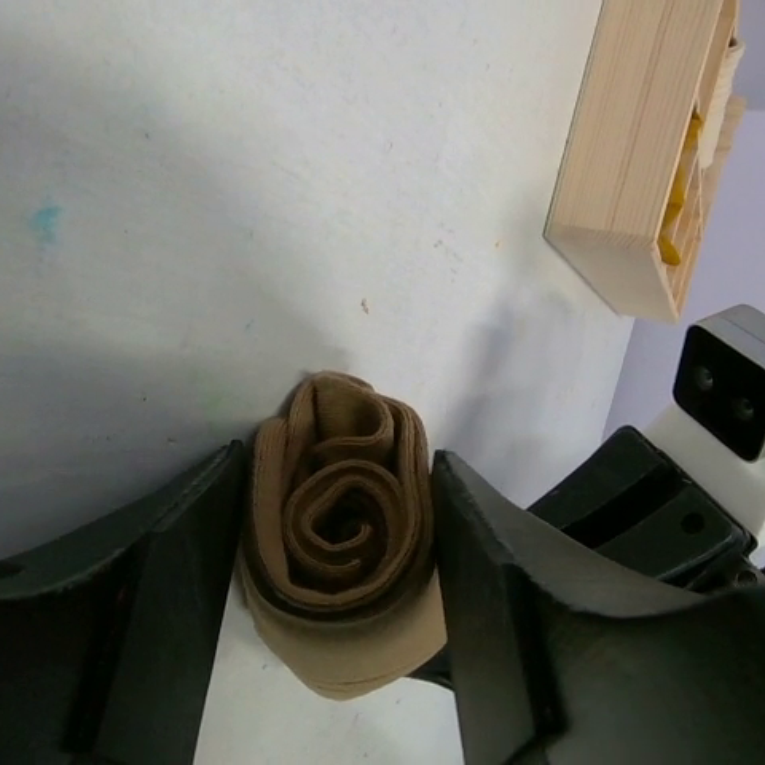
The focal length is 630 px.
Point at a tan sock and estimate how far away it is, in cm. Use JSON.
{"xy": [337, 561], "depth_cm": 13.9}
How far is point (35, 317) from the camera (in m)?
0.100
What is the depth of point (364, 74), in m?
0.158
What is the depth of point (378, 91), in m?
0.165
